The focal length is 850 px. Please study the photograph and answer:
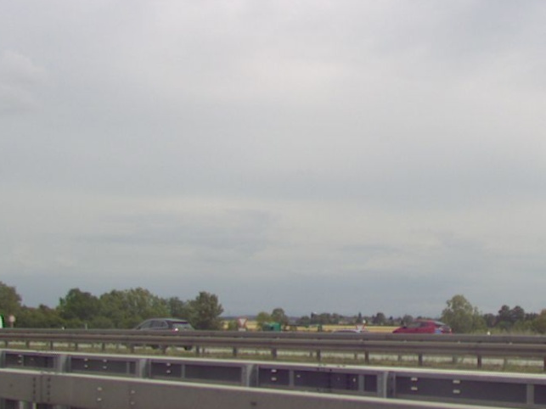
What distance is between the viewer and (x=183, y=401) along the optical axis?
595 inches

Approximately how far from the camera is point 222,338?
29.8 m

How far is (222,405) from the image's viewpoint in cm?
1422

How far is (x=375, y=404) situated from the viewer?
508cm

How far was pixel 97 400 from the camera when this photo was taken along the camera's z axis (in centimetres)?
1569

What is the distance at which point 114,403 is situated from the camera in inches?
591

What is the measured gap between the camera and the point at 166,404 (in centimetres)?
1469
